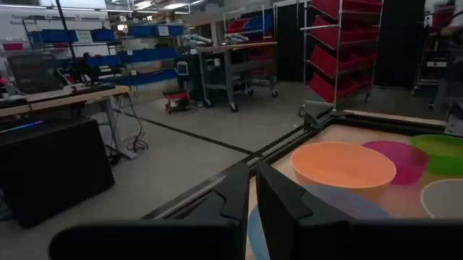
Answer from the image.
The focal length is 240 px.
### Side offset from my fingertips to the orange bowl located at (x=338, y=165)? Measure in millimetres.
Right: 206 mm

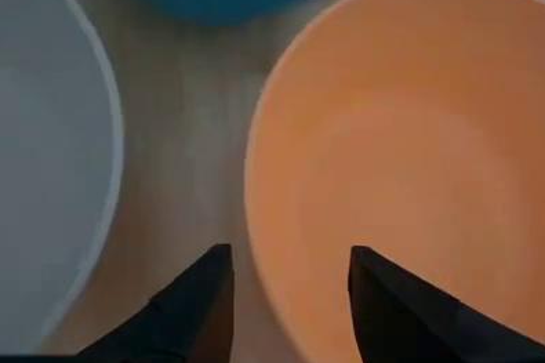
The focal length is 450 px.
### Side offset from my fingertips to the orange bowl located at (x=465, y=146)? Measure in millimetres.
Right: 99 mm

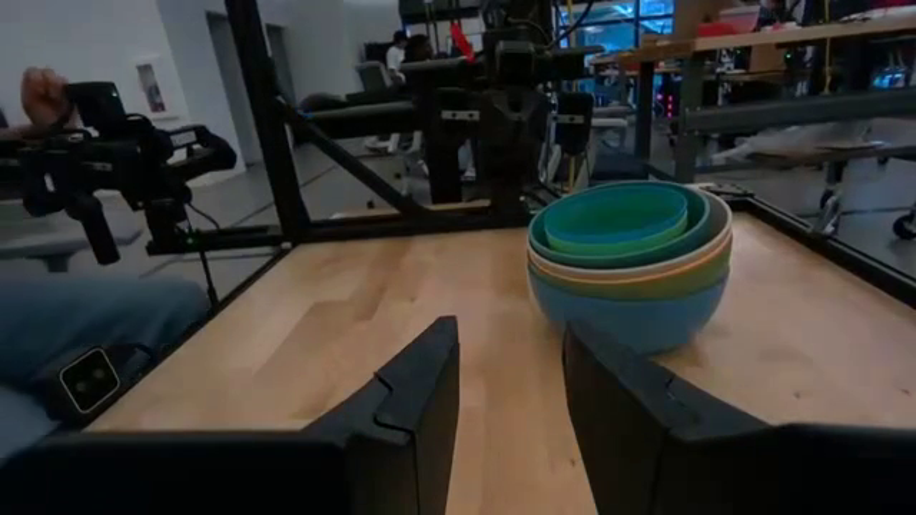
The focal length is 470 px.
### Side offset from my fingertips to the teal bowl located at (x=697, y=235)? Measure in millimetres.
Right: 163 mm

